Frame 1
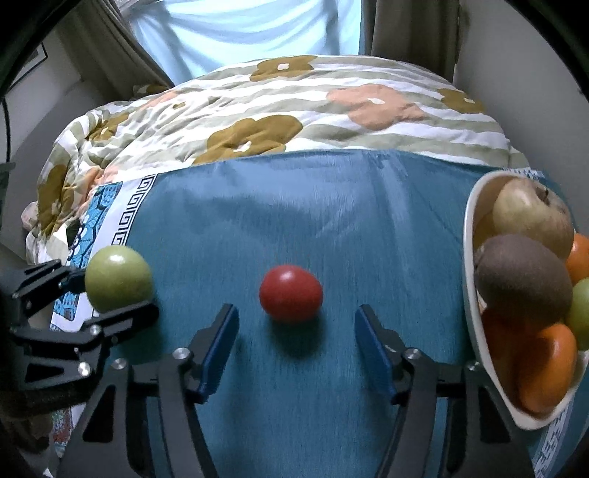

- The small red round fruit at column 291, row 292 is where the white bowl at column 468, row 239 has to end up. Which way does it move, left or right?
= left
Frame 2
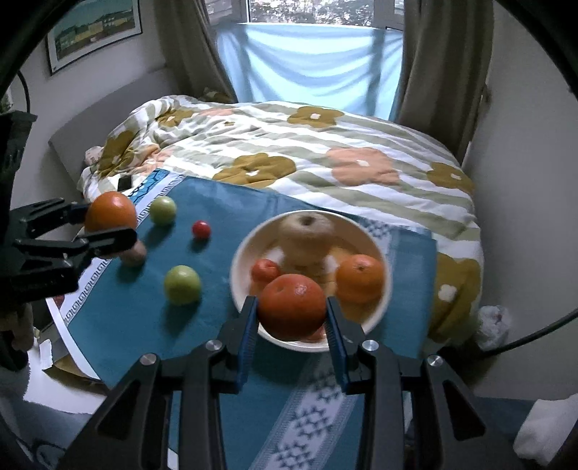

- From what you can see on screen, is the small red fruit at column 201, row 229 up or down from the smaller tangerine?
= up
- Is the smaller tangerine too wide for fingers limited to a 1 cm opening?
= yes
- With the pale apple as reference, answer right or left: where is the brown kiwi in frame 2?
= left
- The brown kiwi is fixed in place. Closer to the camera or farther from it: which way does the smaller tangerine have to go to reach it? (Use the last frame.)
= farther
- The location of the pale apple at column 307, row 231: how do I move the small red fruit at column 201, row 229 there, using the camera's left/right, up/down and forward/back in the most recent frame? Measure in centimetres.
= right 16.0; down 1.0; back 7.1
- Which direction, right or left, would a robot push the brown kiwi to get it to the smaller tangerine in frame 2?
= right
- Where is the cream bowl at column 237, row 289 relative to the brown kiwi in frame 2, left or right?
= right
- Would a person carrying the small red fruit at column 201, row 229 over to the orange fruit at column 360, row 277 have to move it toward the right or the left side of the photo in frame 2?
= right
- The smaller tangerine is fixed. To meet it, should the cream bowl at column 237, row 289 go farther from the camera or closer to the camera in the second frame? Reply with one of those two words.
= closer
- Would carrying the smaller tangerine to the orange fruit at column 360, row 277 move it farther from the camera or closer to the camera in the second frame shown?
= farther
